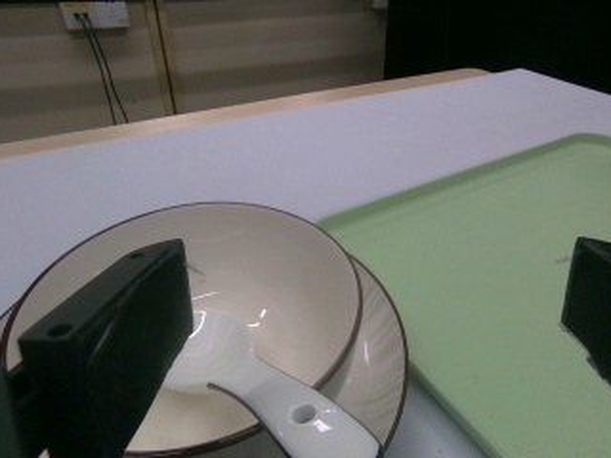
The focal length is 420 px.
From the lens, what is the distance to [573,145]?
42.0cm

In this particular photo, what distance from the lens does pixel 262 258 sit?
0.198 m

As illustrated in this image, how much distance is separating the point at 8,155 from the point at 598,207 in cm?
56.8

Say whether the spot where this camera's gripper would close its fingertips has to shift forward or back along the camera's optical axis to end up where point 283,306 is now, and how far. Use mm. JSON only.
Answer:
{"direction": "forward", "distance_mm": 80}

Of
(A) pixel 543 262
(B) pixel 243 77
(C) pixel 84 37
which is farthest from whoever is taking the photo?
(B) pixel 243 77

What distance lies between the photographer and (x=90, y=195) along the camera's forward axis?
1.131 feet

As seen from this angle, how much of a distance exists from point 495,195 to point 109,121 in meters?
1.382

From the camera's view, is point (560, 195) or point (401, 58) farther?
point (401, 58)

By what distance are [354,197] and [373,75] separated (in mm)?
1775

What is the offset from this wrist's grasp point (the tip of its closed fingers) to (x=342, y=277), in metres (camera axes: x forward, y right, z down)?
(0.055, -0.003, 0.012)

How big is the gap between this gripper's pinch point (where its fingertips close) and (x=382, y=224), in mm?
197

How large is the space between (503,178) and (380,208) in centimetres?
13.4

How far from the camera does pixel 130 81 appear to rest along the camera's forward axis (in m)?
1.401

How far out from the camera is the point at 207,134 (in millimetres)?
442

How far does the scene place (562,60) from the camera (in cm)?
107.9

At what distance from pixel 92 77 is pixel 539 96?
1.283 m

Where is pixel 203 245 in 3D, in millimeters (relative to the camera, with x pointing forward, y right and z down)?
(199, -47, 8)

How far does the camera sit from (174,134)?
44.1cm

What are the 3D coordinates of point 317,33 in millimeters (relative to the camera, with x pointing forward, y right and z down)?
(1689, 53, -799)

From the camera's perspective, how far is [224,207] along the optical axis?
7.83 inches

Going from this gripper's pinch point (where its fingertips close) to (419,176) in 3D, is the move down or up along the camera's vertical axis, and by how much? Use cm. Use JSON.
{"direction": "up", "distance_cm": 5.5}

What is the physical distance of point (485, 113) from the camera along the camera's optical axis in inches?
19.95

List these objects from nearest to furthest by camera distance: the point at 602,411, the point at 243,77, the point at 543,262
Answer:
the point at 602,411 → the point at 543,262 → the point at 243,77

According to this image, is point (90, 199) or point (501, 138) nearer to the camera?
point (90, 199)

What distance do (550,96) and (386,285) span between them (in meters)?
0.489

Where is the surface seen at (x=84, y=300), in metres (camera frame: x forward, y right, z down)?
(0.070, -0.036, 0.012)
